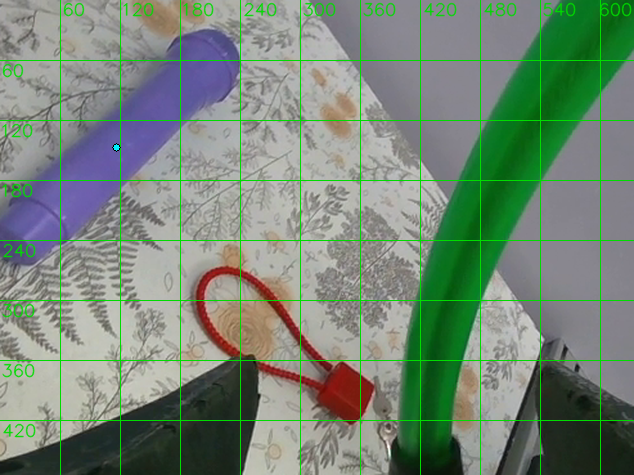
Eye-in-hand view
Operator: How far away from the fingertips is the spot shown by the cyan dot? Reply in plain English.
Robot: I estimate 24.8 centimetres.
